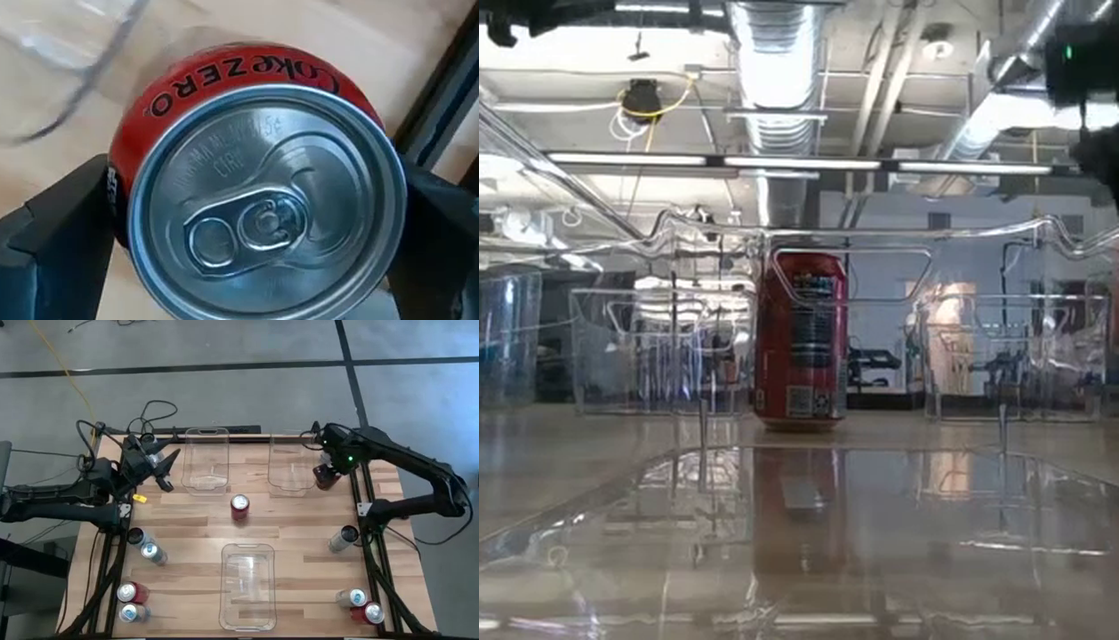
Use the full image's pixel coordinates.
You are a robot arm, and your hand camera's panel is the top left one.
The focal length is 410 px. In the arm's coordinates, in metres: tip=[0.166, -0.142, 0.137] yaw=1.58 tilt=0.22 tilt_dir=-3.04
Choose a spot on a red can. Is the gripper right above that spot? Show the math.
Red can: pixel (266, 195)
Where the gripper would land: (229, 171)
Offset right in the image ≈ 0.005 m
Offset up in the image ≈ 0.003 m
Image right, in the arm's axes = (cos(yaw), sin(yaw)) = (cos(1.58), sin(1.58)) = (-0.009, 1.000)
Image up, in the arm's axes = (-sin(yaw), cos(yaw)) = (-1.000, -0.009)
Move = offset right × image right + offset up × image up = 0.005 × (-0.009, 1.000) + 0.003 × (-1.000, -0.009) = (-0.003, 0.005) m
New position = tip + move = (0.166, -0.142) + (-0.003, 0.005) = (0.163, -0.137) m
Length of the move = √((-0.003)² + 0.005²) = 0.006 m
Lined up (within 0.02 m)? 0.006 < 0.02, so yes
